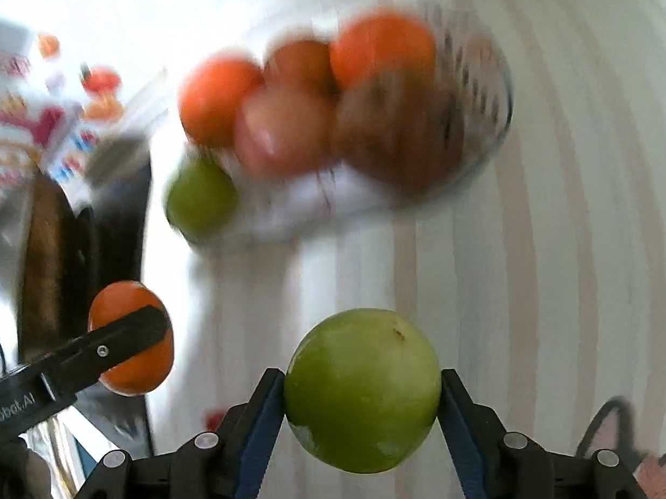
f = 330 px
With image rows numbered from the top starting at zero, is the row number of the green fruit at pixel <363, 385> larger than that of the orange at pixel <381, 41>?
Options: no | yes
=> yes
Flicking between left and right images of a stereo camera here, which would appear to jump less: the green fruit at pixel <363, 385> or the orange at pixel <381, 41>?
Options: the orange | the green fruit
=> the orange
